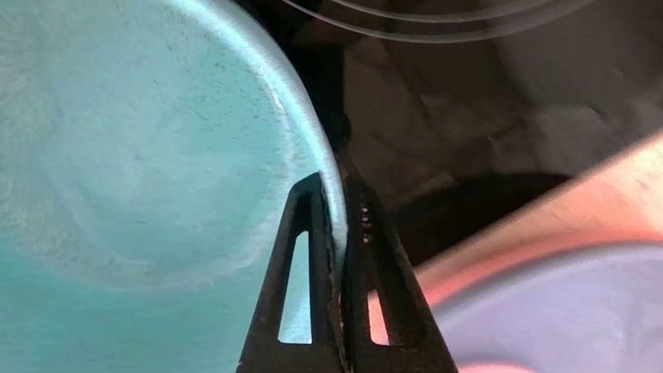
closer to viewer the spot at pixel (397, 76) vs the spot at pixel (612, 287) ... the spot at pixel (397, 76)
closer to viewer the spot at pixel (446, 307) vs the spot at pixel (82, 98) ... the spot at pixel (82, 98)
the spot at pixel (412, 220) camera depth ... 192 millimetres
